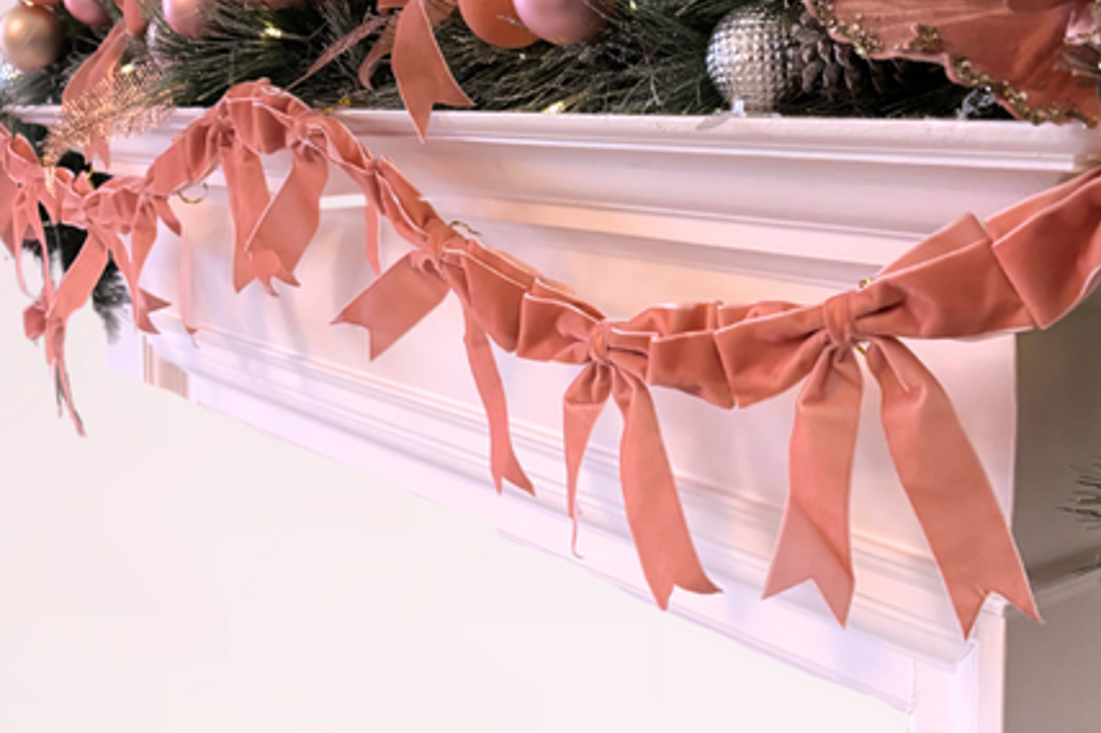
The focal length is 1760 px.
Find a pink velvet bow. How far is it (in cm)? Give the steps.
Pixel: (906, 412)
Opposite edges: (834, 299), (968, 633)
Size in the image = √((968 − 834)² + (633 − 299)²) = 360 px
Real size ≈ 21.6 cm
Distance = focal length × real size ÷ size in the image = 1760 × 21.6 ÷ 360 = 105.6 cm
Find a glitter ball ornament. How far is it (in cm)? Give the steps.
Pixel: (749, 57)
Opposite edges: (744, 111), (757, 3)
Size in the image = √((757 − 744)² + (111 − 3)²) = 109 px
Real size ≈ 7.2 cm
Distance = focal length × real size ÷ size in the image = 1760 × 7.2 ÷ 109 = 116.3 cm
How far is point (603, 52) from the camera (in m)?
1.32
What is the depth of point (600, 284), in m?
1.44
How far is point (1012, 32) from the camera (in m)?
0.97
